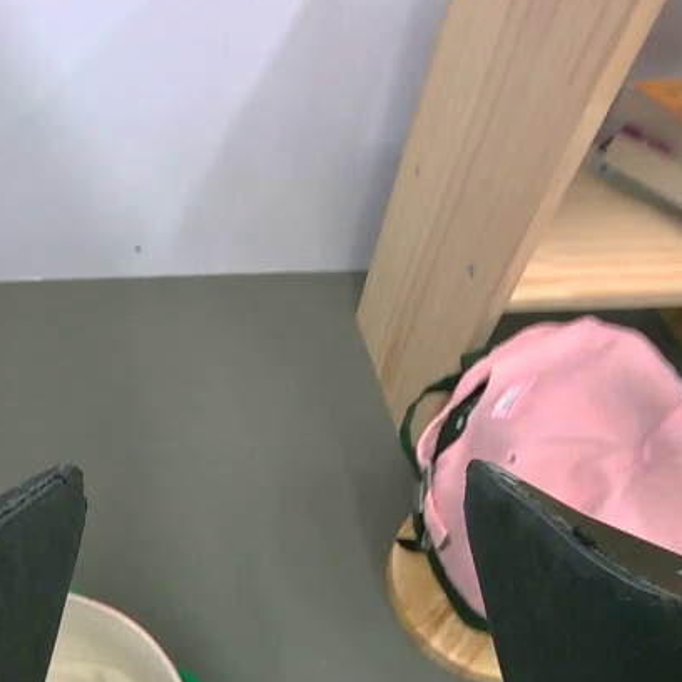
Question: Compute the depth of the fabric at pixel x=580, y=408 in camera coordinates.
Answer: 0.339 m

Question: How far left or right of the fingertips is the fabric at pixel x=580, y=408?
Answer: right: 0.161 m

